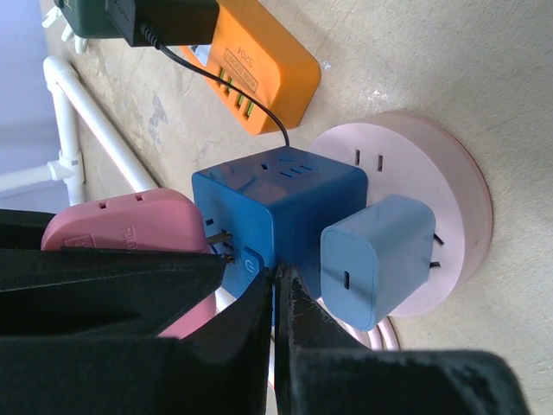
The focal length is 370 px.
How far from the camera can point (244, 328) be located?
84 mm

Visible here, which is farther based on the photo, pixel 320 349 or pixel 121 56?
pixel 121 56

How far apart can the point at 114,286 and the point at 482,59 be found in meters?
0.163

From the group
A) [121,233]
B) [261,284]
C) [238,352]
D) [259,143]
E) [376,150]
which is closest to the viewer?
[238,352]

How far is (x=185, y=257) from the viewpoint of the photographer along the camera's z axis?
14.3 centimetres

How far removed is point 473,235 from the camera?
14.4 cm

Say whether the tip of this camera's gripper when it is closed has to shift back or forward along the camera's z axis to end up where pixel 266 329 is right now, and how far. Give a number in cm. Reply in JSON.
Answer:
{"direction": "back", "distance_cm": 6.4}

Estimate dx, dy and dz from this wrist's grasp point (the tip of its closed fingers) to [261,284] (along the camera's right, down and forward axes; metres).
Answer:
(-0.007, -0.002, -0.032)

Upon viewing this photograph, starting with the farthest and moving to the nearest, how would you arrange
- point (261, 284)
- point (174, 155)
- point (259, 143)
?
point (174, 155) → point (259, 143) → point (261, 284)

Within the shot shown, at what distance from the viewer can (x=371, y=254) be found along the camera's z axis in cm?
12.7

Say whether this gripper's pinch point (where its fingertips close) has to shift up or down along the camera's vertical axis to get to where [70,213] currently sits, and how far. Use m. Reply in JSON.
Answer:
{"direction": "up", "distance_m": 0.023}

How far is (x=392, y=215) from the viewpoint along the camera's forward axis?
14.2 cm

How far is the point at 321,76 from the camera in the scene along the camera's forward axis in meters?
0.210

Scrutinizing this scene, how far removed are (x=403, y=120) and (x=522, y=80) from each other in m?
0.049

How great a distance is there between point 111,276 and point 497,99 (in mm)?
159

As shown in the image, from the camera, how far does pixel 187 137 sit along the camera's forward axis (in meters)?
0.354

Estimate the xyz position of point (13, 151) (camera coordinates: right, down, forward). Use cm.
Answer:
(-52.4, -11.1, 77.3)

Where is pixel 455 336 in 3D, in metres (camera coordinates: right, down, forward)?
(0.097, 0.070, 0.194)

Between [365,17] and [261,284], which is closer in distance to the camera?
[261,284]

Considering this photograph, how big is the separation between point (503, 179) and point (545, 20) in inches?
2.40

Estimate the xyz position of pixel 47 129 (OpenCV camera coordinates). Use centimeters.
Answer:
(-46.2, -15.9, 78.3)

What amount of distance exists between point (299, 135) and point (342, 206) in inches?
3.65

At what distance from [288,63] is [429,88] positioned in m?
0.074

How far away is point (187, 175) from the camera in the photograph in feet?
1.243

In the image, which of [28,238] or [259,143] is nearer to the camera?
[28,238]

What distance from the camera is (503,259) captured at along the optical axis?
0.162 m

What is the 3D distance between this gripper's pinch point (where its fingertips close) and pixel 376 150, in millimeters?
67
